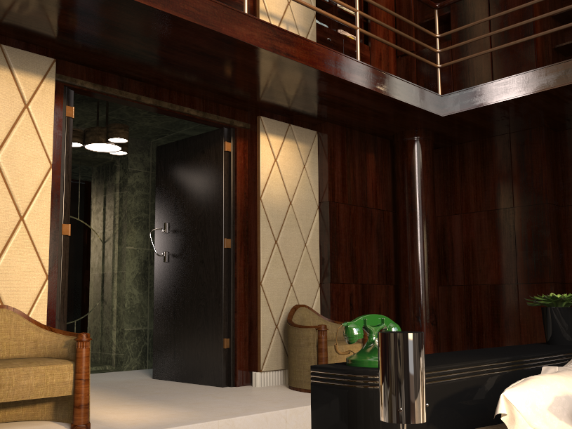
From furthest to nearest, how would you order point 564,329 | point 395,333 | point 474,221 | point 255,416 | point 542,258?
point 474,221, point 542,258, point 255,416, point 564,329, point 395,333

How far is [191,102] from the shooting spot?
4.13m

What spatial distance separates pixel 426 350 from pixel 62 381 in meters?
2.93

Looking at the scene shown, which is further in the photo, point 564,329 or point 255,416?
point 255,416

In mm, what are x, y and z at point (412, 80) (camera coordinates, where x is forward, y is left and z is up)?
(5649, -1126, 1195)

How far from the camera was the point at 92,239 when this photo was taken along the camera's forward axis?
17.9 ft

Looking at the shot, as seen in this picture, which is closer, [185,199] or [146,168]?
[185,199]

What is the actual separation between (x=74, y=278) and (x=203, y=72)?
2467mm

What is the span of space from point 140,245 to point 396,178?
226cm

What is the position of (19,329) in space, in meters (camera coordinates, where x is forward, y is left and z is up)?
(2.88, 1.26, -0.54)

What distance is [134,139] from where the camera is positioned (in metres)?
5.49

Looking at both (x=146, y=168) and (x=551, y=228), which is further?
(x=146, y=168)

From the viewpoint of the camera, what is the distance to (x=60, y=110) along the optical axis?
3463 mm

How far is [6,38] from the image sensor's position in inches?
126

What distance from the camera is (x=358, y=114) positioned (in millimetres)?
4601

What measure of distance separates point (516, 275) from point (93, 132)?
3.41 metres

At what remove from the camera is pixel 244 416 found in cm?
304

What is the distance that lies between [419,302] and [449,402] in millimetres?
3246

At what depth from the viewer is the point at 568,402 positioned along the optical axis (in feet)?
4.85

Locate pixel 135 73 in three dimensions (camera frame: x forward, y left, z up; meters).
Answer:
(3.72, 0.90, 0.84)

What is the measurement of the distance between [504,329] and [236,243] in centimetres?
232

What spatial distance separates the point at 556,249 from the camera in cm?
488

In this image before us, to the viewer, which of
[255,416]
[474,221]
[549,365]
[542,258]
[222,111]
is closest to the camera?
[549,365]
